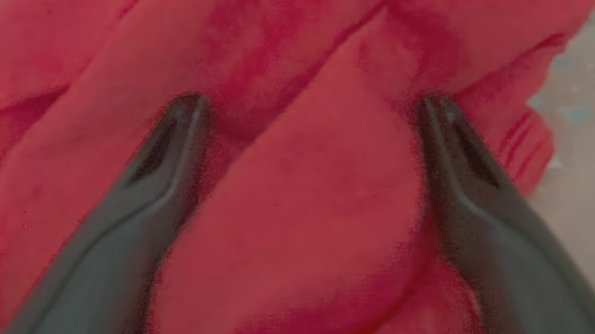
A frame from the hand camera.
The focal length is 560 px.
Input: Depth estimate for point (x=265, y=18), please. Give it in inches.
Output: 3.9 inches
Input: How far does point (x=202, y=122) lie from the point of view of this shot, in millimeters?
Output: 97 millimeters
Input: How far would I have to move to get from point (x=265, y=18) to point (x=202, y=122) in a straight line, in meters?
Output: 0.022 meters
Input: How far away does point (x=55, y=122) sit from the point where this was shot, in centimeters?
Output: 10.2 centimeters
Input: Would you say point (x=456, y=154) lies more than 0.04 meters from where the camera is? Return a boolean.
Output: true
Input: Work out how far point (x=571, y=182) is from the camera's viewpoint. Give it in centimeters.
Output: 11.7 centimeters
